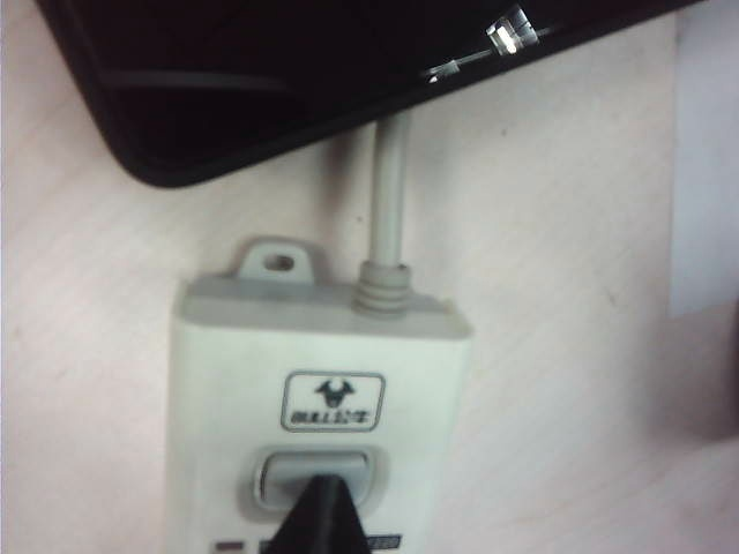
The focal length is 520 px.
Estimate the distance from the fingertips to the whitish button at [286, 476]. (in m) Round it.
0.01m
